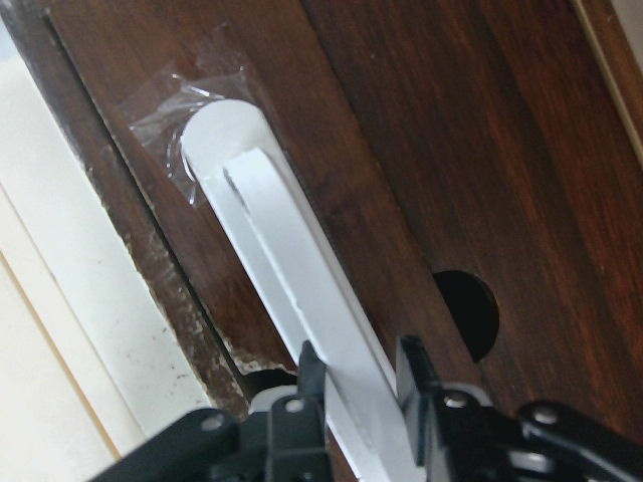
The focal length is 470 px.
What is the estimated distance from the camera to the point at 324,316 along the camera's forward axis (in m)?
0.132

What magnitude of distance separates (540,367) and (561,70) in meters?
0.116

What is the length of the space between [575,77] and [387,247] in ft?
0.329

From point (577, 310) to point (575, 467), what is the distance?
0.105 m

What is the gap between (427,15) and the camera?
173mm

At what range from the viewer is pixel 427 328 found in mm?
175

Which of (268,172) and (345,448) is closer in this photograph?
(268,172)

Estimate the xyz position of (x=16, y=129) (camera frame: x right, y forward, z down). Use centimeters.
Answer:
(-10.7, 16.0, -3.8)

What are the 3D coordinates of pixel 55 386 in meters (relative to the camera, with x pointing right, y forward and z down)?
(-0.097, 0.166, 0.052)

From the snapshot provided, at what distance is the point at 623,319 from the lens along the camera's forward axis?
0.625ft

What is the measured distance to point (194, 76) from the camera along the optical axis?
159 millimetres

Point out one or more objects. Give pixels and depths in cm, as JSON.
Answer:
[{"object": "handle", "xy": [291, 291], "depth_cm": 13.1}]

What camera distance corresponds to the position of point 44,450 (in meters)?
0.168

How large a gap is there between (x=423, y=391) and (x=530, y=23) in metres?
0.145

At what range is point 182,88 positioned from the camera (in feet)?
0.521

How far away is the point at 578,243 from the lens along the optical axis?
7.33 inches

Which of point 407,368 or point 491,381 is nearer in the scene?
point 407,368

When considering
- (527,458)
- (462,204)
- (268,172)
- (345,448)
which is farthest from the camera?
(462,204)
